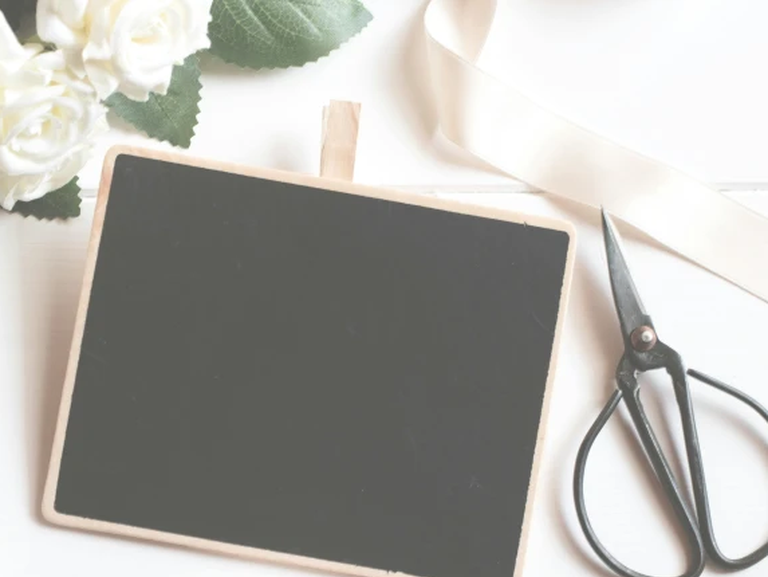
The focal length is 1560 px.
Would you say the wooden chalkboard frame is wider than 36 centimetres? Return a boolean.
false
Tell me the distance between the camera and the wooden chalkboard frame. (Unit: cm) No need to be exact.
48
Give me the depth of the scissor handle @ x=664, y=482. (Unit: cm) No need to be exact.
49
